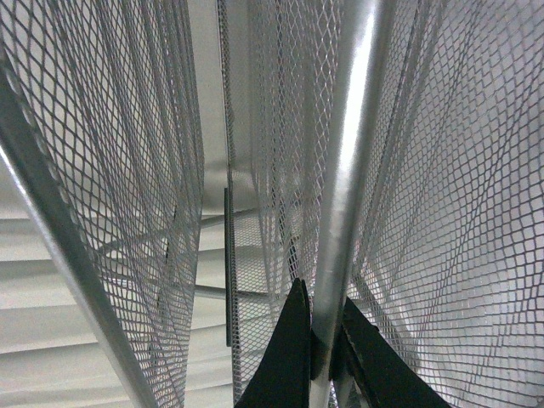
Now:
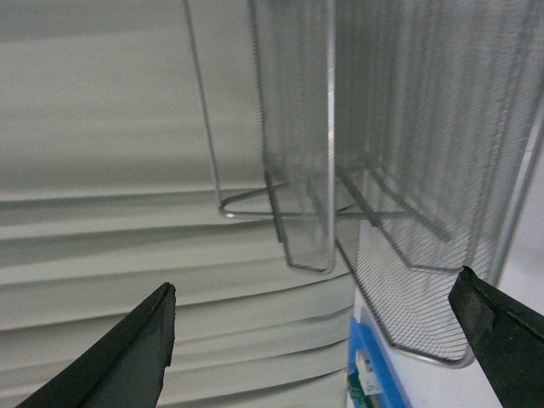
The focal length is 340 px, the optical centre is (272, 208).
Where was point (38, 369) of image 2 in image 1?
out of view
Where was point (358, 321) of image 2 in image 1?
hidden
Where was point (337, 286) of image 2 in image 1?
hidden
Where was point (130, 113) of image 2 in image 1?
out of view
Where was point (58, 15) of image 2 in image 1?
out of view
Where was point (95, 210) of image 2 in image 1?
out of view
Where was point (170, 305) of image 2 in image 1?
on the gripper
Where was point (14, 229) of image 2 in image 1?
out of view
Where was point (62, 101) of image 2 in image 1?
out of view
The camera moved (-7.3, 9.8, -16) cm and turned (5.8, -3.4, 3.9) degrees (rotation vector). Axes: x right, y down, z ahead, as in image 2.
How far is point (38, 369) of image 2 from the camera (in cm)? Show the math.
Match in image 1: out of view, so can't triangulate
Depth: about 68.4 cm
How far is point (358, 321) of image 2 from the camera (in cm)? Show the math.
Match in image 1: hidden, so can't triangulate
Depth: about 72.2 cm
